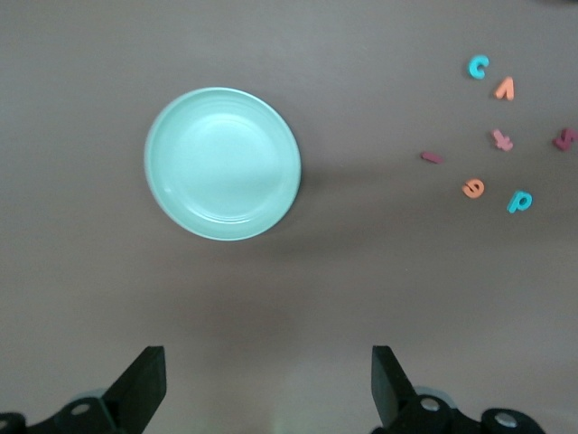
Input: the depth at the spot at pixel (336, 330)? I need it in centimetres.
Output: Looks like 55.4 centimetres.
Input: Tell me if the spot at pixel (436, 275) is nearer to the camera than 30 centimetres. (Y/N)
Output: N
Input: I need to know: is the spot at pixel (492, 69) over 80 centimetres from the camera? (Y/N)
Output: N
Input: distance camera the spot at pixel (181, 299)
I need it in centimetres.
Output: It's about 53.8 centimetres away.
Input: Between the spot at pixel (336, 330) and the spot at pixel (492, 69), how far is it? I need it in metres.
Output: I get 0.423 metres.
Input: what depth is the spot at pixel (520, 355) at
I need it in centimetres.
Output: That's 56.8 centimetres.
